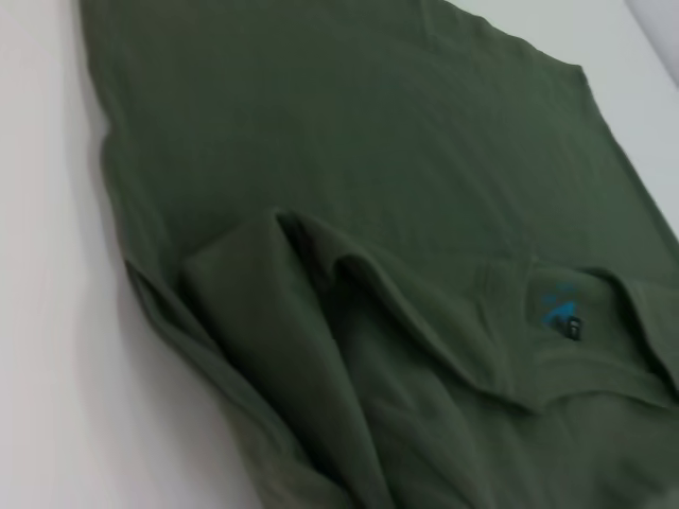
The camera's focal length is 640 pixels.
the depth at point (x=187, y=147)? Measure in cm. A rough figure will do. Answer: 27 centimetres
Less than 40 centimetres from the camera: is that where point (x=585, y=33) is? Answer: nope
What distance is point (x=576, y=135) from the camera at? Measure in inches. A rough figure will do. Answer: 21 inches
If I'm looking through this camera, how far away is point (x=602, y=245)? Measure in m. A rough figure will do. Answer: 0.46 metres
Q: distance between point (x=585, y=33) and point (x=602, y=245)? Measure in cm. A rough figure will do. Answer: 38 centimetres
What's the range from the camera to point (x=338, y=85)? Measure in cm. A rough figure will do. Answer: 36 centimetres
